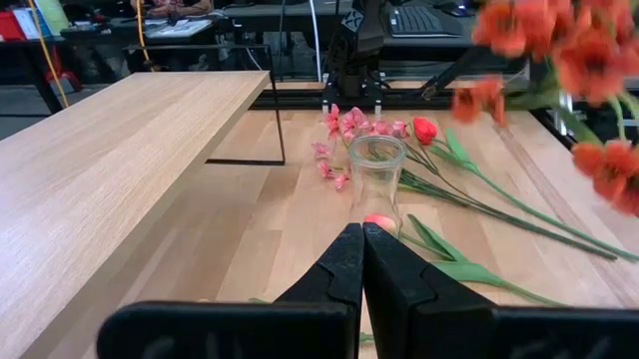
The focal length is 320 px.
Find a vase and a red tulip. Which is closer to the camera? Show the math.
Vase: pixel (375, 151), depth ≈ 26.6 cm
Red tulip: pixel (424, 128), depth ≈ 53.2 cm
Depths: 26.6 < 53.2
Answer: vase
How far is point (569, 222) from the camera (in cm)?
37.9
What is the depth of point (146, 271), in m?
0.35
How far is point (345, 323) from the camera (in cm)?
3.6
